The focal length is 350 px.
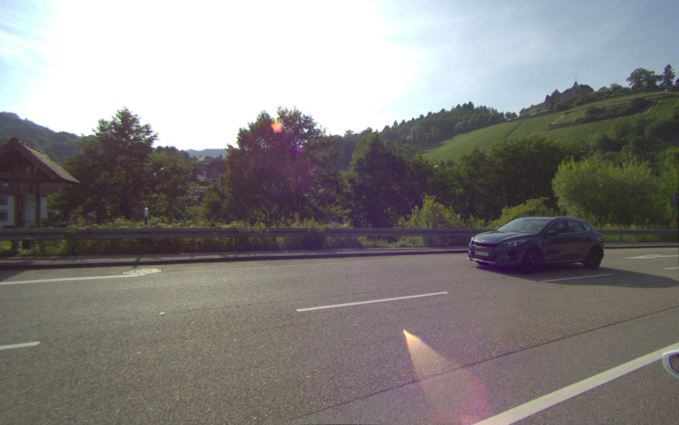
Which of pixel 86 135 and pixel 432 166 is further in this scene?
pixel 432 166

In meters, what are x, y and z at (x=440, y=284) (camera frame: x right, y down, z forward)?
(1.99, 1.35, 7.03)

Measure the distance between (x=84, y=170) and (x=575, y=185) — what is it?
109ft

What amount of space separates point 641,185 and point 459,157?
113ft

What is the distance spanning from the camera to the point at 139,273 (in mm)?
7493

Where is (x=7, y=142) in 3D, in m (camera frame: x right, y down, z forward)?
(-8.78, -1.83, 9.14)

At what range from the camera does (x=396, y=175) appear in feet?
122

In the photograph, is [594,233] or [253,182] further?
[253,182]

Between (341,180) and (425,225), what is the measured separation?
20.9 meters

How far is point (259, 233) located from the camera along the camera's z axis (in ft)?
38.6

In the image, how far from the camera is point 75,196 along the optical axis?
21.2m

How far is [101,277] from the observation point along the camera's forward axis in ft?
22.6

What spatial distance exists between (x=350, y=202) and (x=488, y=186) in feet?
100

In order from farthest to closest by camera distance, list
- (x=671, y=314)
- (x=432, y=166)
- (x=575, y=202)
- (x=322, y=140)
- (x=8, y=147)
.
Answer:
(x=432, y=166) → (x=322, y=140) → (x=575, y=202) → (x=8, y=147) → (x=671, y=314)

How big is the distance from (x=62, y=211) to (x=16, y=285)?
1909cm

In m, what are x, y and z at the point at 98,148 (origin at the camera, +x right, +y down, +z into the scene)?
(-16.30, -4.24, 23.29)

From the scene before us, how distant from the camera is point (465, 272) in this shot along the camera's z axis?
8456 mm

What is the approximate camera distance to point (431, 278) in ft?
25.4

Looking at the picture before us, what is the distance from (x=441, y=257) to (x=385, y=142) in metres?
37.2

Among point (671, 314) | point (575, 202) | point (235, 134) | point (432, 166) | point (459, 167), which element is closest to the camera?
point (671, 314)

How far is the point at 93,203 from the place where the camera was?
782 inches

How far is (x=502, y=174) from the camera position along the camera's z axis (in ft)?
193

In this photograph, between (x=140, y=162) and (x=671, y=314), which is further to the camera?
(x=140, y=162)
